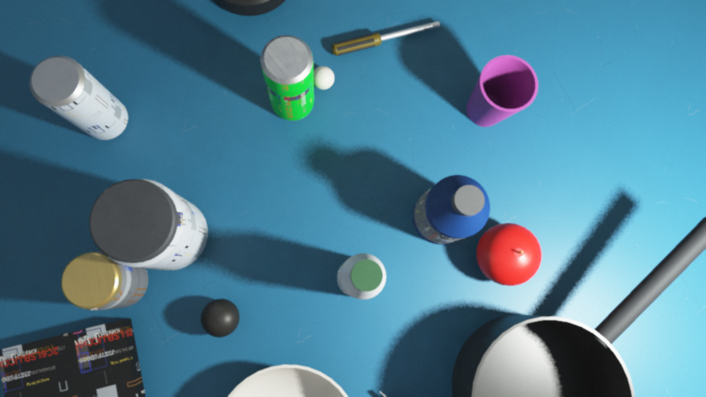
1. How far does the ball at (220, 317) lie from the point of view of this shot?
approx. 606mm
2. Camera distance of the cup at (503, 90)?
approx. 683mm
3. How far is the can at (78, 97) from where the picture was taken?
approx. 546mm
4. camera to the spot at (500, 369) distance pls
approx. 654mm
